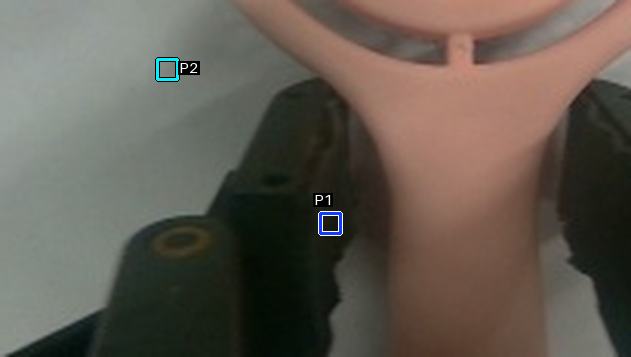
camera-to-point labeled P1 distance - 0.08 m
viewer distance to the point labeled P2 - 0.12 m
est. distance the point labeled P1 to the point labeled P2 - 0.05 m
